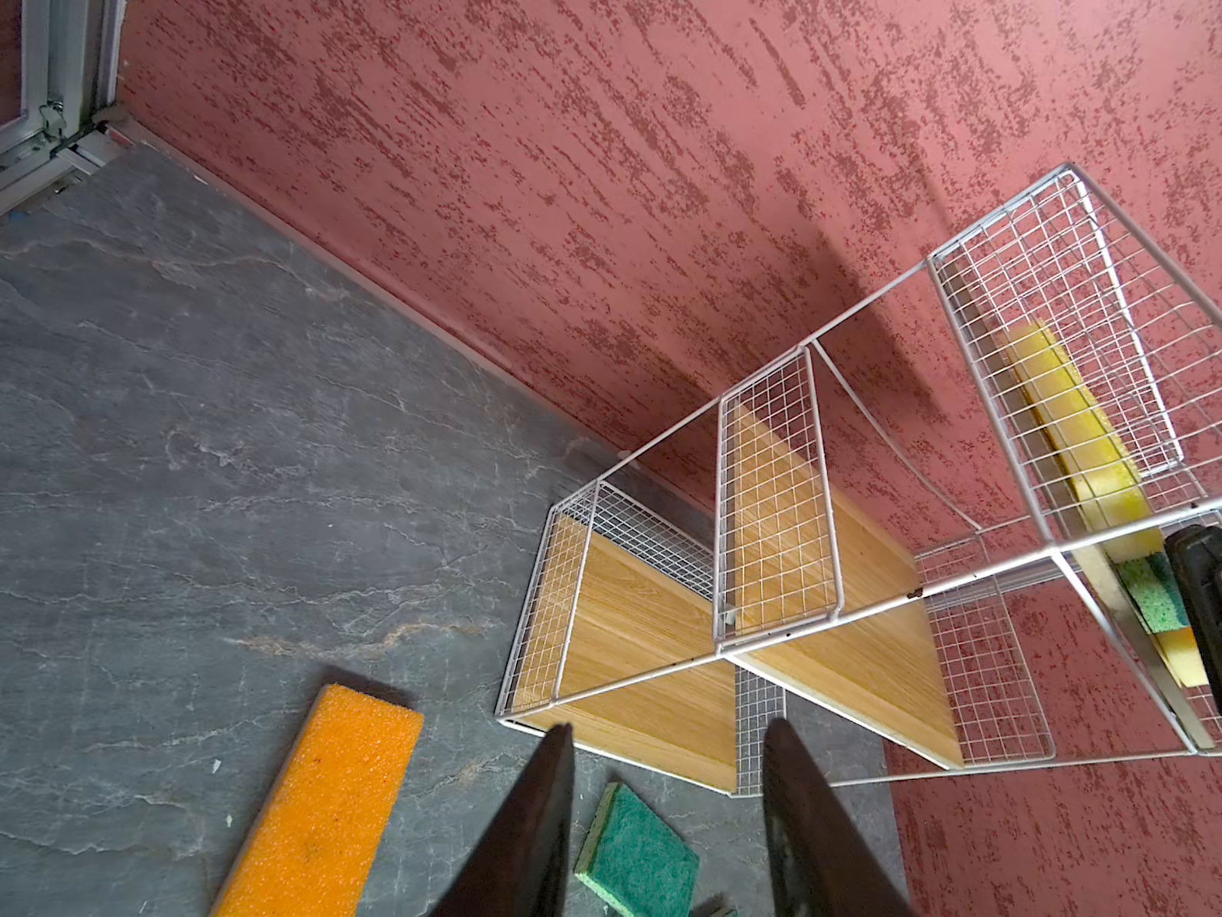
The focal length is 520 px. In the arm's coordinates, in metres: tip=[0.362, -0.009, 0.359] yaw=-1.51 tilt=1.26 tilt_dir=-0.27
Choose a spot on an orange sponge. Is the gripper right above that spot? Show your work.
Orange sponge: at (305, 857)
Going straight down, the gripper lands at: (221, 842)
Error right in the picture ≈ 0.039 m
Error up in the picture ≈ -0.006 m
Picture right, in the arm's axes = (cos(yaw), sin(yaw)) = (cos(-1.51), sin(-1.51)) = (0.061, -0.998)
Picture up, in the arm's axes = (-sin(yaw), cos(yaw)) = (0.998, 0.061)
Move = error right × picture right + error up × picture up = 0.039 × (0.061, -0.998) + (-0.006) × (0.998, 0.061) = (-0.004, -0.039) m
Goal = tip + move = (0.362, -0.009) + (-0.004, -0.039) = (0.358, -0.048) m
Distance to move = √((-0.004)² + (-0.039)²) = 0.039 m
Lined up (within 0.02 m)? 0.039 ≥ 0.02, so no
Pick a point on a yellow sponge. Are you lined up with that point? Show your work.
Yellow sponge: at (1089, 447)
Going straight down, the gripper lands at: (221, 842)
Error right in the picture ≈ 0.202 m
Error up in the picture ≈ 0.132 m
Picture right, in the arm's axes = (cos(yaw), sin(yaw)) = (cos(-1.51), sin(-1.51)) = (0.061, -0.998)
Picture up, in the arm's axes = (-sin(yaw), cos(yaw)) = (0.998, 0.061)
Move = error right × picture right + error up × picture up = 0.202 × (0.061, -0.998) + 0.132 × (0.998, 0.061) = (0.144, -0.194) m
Goal = tip + move = (0.362, -0.009) + (0.144, -0.194) = (0.506, -0.203) m
Distance to move = √(0.144² + (-0.194)²) = 0.242 m
Lined up (within 0.02 m)? 0.242 ≥ 0.02, so no
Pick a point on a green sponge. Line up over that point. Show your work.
Green sponge: at (636, 867)
Going straight down, the gripper lands at: (221, 842)
Error right in the picture ≈ 0.296 m
Error up in the picture ≈ -0.010 m
Picture right, in the arm's axes = (cos(yaw), sin(yaw)) = (cos(-1.51), sin(-1.51)) = (0.061, -0.998)
Picture up, in the arm's axes = (-sin(yaw), cos(yaw)) = (0.998, 0.061)
Move = error right × picture right + error up × picture up = 0.296 × (0.061, -0.998) + (-0.010) × (0.998, 0.061) = (0.008, -0.296) m
Goal = tip + move = (0.362, -0.009) + (0.008, -0.296) = (0.370, -0.305) m
Distance to move = √(0.008² + (-0.296)²) = 0.296 m
Lined up already (within 0.02 m)? 0.296 ≥ 0.02, so no
